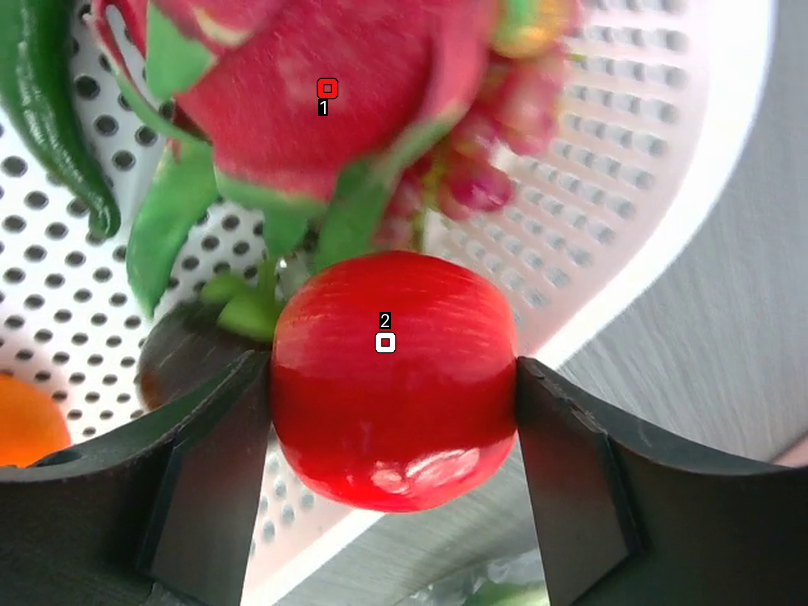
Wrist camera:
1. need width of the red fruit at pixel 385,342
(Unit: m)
About 0.064 meters.
